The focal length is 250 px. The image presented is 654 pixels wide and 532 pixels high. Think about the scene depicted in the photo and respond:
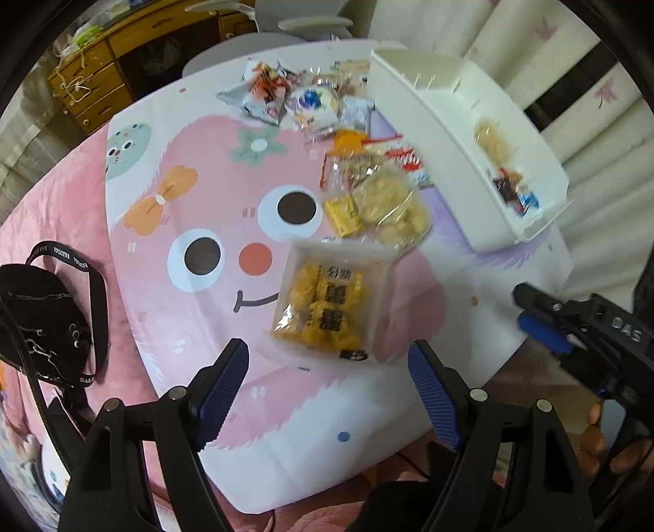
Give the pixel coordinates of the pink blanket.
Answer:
(61,196)

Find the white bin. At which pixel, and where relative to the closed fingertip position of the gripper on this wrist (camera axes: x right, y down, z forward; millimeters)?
[429,122], offset (119, -211, 99)

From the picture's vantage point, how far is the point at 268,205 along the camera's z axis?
0.851 ft

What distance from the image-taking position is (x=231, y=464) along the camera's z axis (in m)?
0.199

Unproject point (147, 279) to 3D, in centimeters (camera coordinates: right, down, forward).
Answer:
(-19.7, 0.2, 22.8)

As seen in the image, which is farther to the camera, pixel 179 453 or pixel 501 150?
pixel 501 150

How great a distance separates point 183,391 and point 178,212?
0.242 metres

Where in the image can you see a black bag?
[45,319]

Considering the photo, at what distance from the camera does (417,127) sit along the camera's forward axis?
255 millimetres

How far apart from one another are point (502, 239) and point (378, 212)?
0.141 m

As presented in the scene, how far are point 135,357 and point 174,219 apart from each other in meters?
0.267

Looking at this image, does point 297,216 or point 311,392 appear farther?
point 297,216

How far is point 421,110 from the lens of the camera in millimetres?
230

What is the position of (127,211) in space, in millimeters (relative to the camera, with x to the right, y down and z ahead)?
(-253, -85, 239)

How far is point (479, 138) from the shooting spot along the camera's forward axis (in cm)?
31.6

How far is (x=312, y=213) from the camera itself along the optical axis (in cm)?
26.3

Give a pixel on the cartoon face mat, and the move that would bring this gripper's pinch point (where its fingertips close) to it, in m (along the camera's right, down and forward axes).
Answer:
(176,196), offset (-0.177, -0.131, 0.120)

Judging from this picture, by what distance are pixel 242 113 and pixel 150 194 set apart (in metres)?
0.167

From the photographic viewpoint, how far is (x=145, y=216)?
0.790 feet

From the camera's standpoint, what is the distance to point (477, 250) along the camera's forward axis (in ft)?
0.877

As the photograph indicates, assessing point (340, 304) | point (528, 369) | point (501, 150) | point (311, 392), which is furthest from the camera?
point (528, 369)
